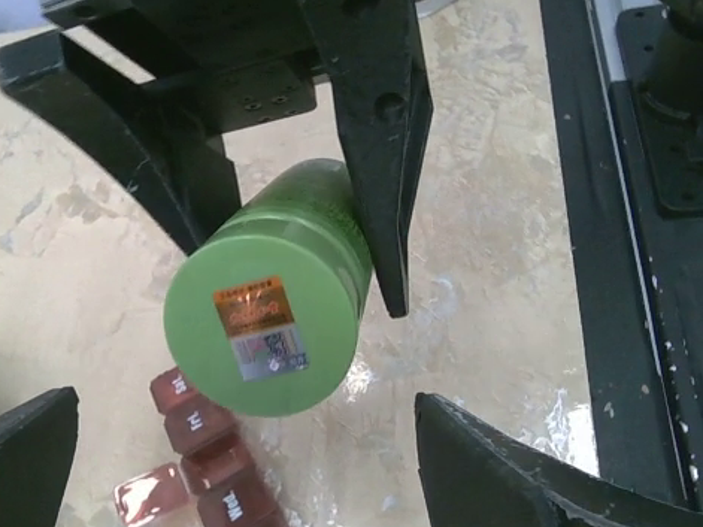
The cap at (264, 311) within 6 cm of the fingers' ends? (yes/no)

yes

